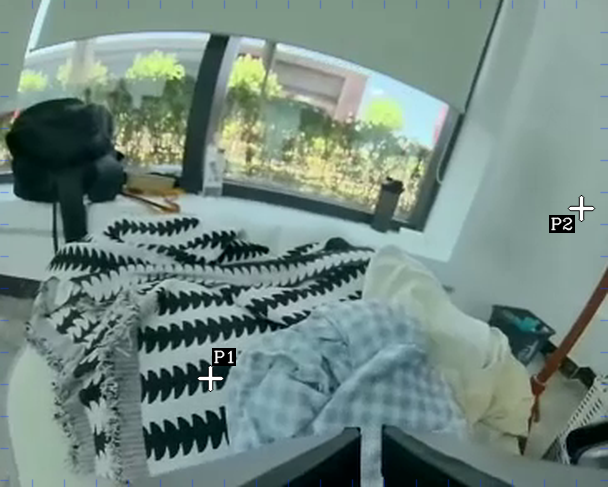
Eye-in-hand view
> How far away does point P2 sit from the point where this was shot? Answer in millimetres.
704 millimetres.
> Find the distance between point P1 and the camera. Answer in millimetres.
280 millimetres.
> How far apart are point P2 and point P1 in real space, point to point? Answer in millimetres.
1408 millimetres.
